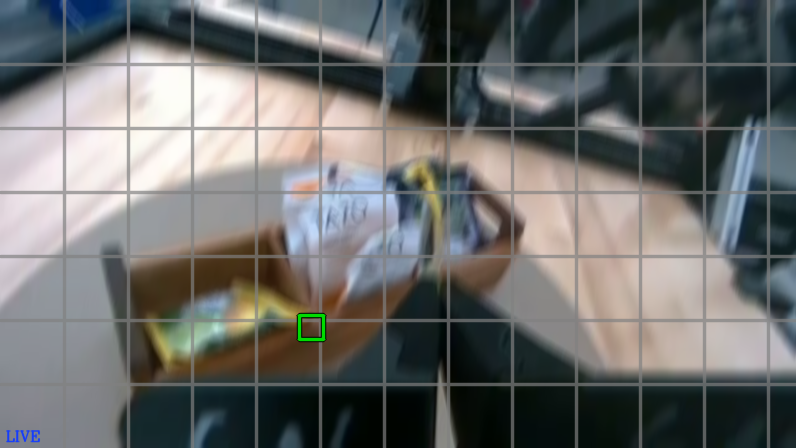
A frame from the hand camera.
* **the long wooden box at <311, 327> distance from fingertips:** 11.7 cm
